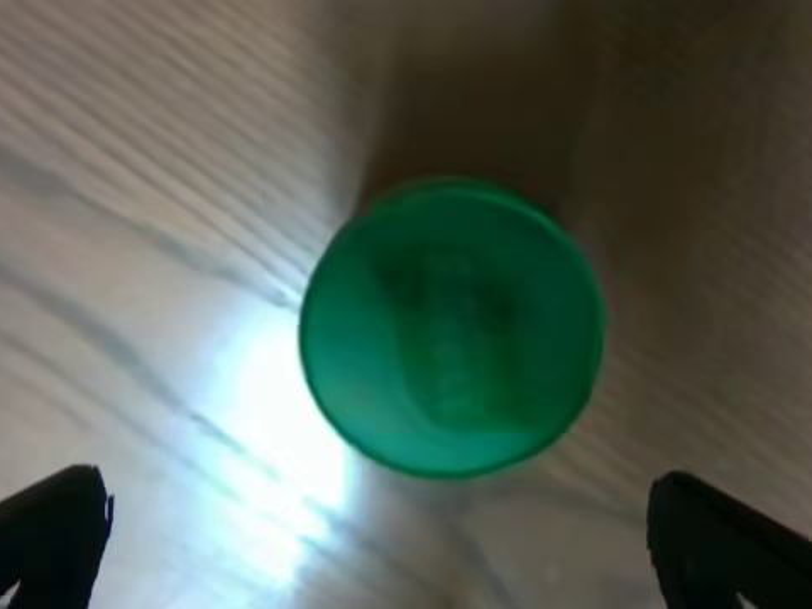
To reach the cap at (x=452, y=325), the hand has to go right.
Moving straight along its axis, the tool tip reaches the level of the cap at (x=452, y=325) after 1in.
